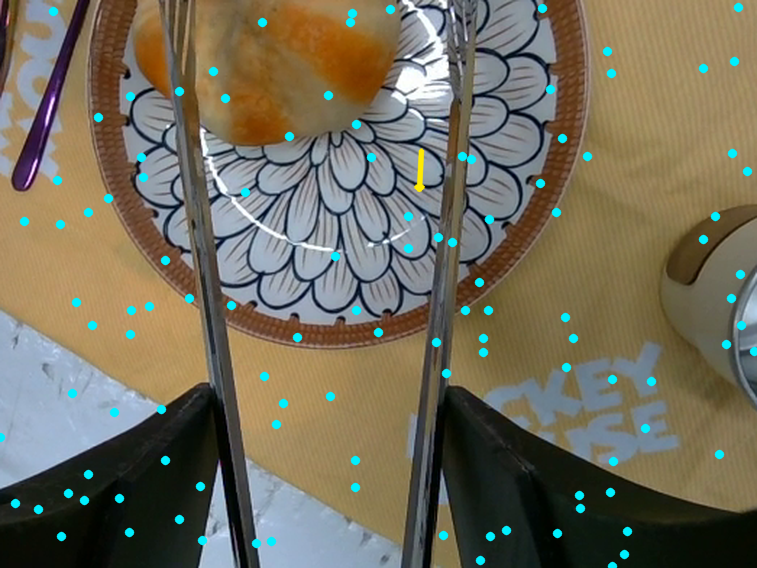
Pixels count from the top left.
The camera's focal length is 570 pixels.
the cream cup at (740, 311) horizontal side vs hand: Right.
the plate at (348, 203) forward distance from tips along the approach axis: 129 millimeters.
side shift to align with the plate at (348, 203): Right by 8 millimeters.
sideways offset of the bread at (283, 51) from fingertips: Left by 17 millimeters.
